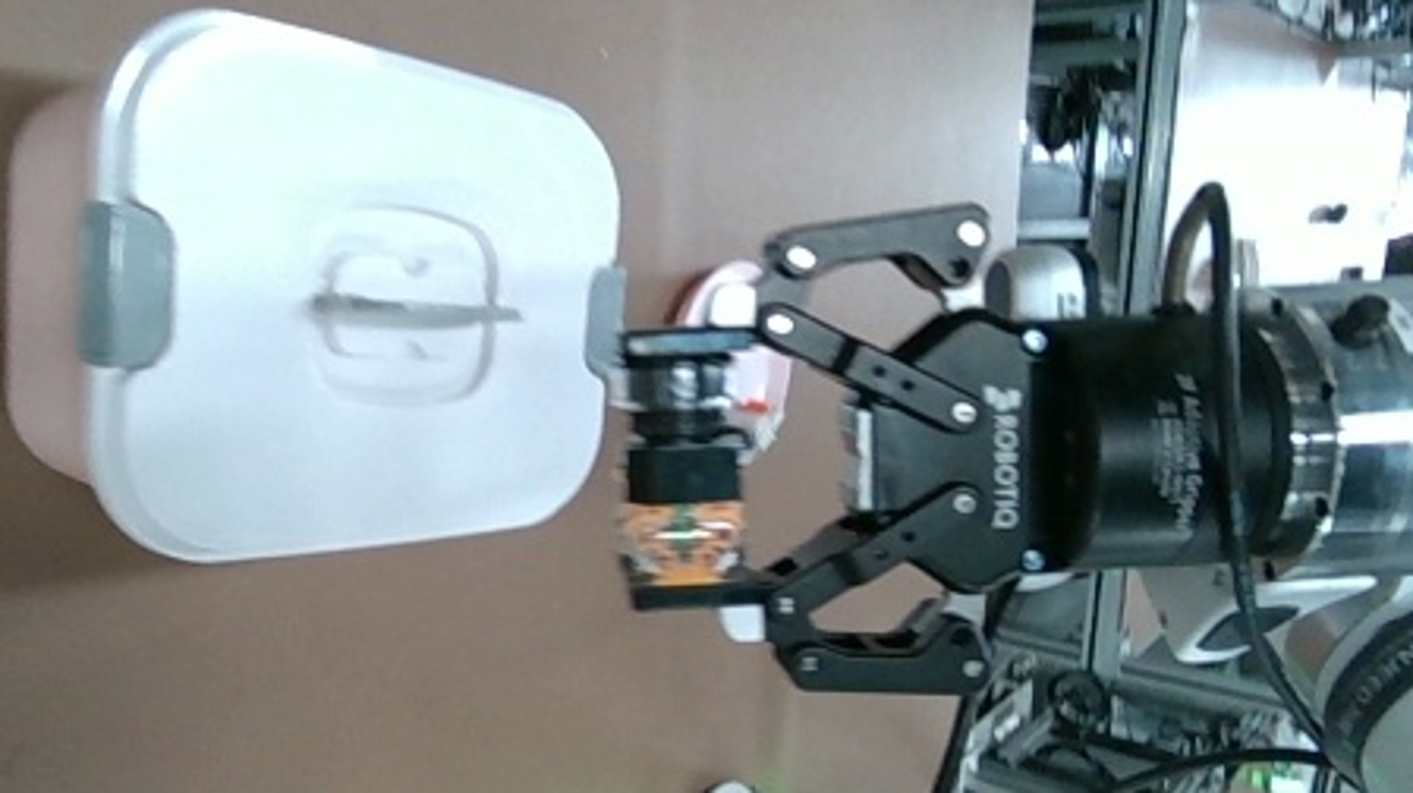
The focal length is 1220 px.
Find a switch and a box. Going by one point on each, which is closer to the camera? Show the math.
Switch: at (678, 539), depth ≈ 31.1 cm
Box: at (313, 127), depth ≈ 54.7 cm
Depths: 31.1 < 54.7
Closer to the camera: switch
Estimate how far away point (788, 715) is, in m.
1.294
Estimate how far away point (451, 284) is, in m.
0.628
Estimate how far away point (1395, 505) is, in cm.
29.8
